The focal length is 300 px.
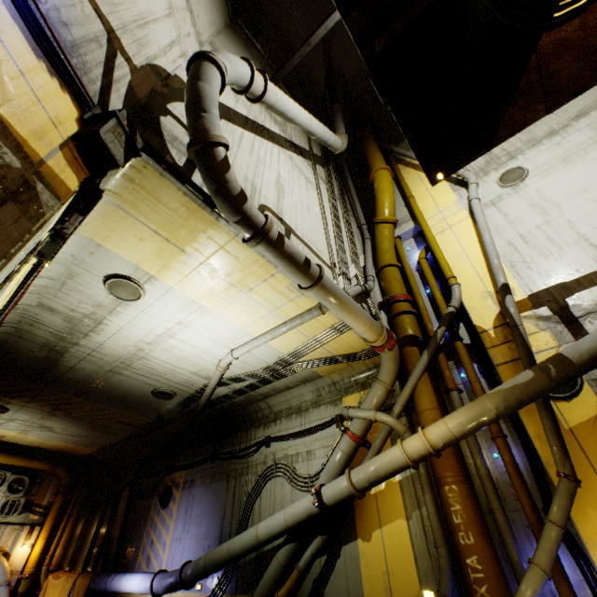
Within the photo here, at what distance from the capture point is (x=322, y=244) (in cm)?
839

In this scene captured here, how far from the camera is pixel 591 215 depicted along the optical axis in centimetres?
738

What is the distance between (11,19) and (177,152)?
2.33 m

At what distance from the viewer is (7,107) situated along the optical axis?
259cm

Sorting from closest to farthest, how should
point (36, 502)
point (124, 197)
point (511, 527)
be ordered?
point (124, 197), point (511, 527), point (36, 502)

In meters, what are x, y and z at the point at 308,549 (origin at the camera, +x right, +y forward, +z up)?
(0.23, 7.06, -5.94)

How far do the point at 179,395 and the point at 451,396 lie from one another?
879 centimetres

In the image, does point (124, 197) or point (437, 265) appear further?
point (437, 265)

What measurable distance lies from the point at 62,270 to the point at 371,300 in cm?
777

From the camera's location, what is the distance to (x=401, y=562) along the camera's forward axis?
6.33m

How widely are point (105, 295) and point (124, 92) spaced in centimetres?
425

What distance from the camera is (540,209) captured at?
27.3 feet

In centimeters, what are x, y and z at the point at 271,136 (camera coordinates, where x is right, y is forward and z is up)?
(-82, 919, 498)

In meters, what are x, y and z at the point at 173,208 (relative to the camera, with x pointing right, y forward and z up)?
(-2.17, 5.17, 1.56)

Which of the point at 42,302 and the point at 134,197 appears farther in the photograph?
the point at 42,302

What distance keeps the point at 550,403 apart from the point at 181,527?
40.9ft

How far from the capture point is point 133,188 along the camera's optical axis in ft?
16.1

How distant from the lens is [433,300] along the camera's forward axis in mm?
9570

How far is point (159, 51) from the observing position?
5.46m

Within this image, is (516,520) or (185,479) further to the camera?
(185,479)

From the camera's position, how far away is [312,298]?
6961 millimetres

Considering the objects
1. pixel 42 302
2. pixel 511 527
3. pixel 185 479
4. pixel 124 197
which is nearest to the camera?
pixel 124 197

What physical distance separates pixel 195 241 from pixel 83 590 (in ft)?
46.7
